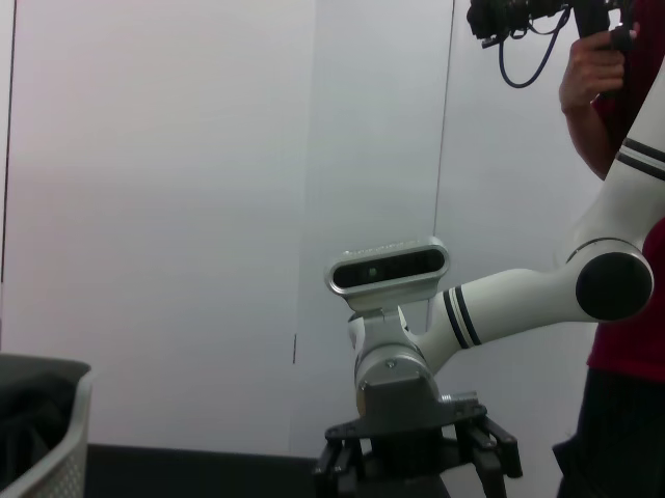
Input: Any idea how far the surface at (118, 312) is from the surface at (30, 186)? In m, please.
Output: Roughly 0.200 m in a straight line.
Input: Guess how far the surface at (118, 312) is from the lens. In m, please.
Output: The depth is 0.854 m.
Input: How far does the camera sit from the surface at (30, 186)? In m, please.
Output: I'd say 0.830 m.
